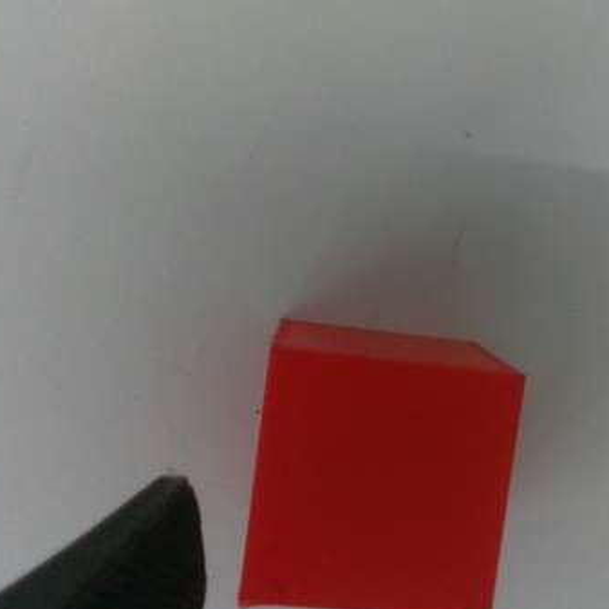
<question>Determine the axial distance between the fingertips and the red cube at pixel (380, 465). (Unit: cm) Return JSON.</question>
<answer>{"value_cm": 3.0}</answer>
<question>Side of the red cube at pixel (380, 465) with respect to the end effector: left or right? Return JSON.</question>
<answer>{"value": "left"}</answer>
